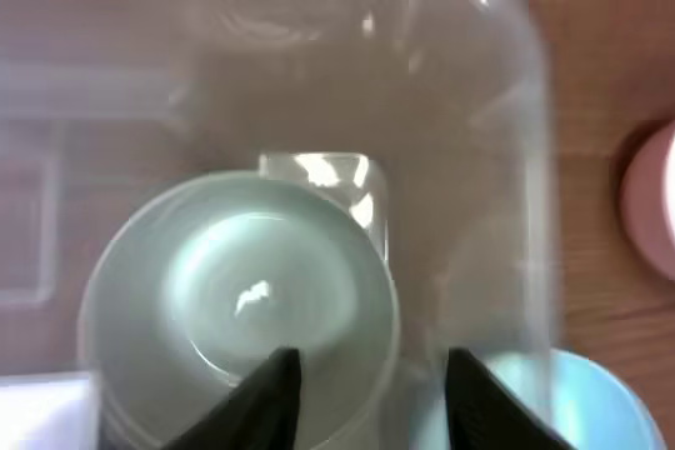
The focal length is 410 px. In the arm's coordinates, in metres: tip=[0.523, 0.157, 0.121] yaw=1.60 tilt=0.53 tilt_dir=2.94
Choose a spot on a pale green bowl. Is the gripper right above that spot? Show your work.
Pale green bowl: at (238, 300)
Spot straight below the gripper: (334, 306)
Offset right in the image ≈ -0.049 m
Offset up in the image ≈ 0.004 m
Image right, in the arm's axes = (cos(yaw), sin(yaw)) = (cos(1.60), sin(1.60)) = (-0.029, 1.000)
Image up, in the arm's axes = (-sin(yaw), cos(yaw)) = (-1.000, -0.029)
Move = offset right · image right + offset up · image up = -0.049 · (-0.029, 1.000) + 0.004 · (-1.000, -0.029) = (-0.003, -0.049) m
Goal = tip + move = (0.523, 0.157) + (-0.003, -0.049) = (0.520, 0.108) m
Length of the move = √((-0.003)² + (-0.049)²) = 0.049 m
Lined up (within 0.02 m)? 0.049 ≥ 0.02, so no
